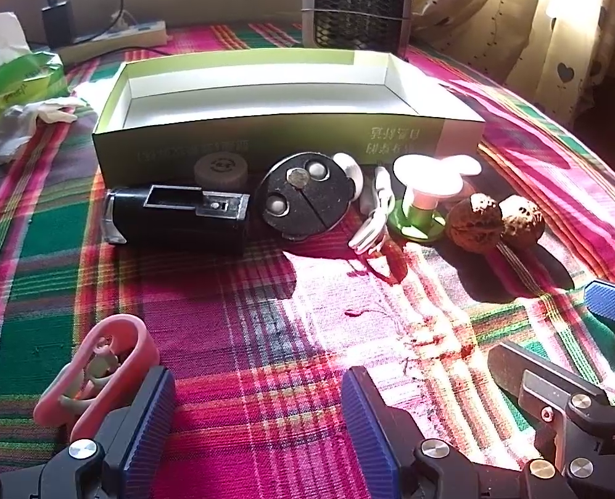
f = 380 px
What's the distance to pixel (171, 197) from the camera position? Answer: 15.7 centimetres.
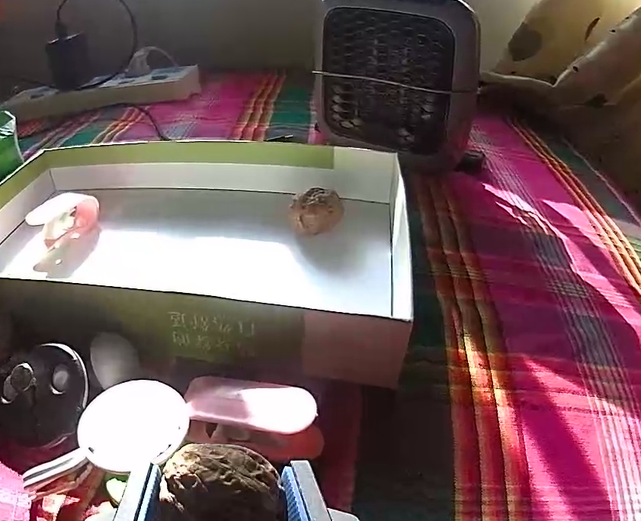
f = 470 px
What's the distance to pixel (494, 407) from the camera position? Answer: 17.4 centimetres.
